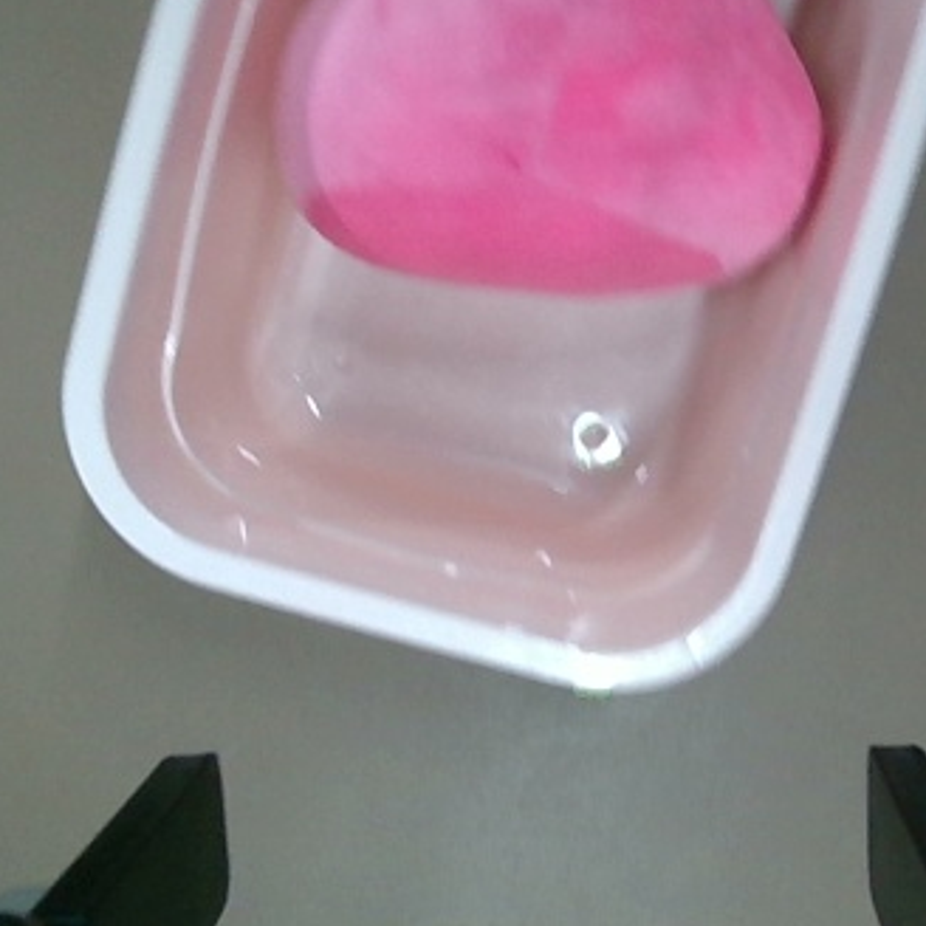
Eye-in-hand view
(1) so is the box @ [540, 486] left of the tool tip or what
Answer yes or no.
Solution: Yes.
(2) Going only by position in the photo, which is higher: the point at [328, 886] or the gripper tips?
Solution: The gripper tips are higher in the photo.
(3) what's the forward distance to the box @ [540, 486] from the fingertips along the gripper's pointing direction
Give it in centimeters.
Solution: 30.6 cm.
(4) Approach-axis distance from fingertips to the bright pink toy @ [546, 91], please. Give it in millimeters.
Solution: 188 mm in the pointing direction.
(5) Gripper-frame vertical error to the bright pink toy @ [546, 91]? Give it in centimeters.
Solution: Move 12.5 cm up.
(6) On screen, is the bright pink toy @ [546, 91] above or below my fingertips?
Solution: The bright pink toy @ [546, 91] appears above the fingertips in the photo.
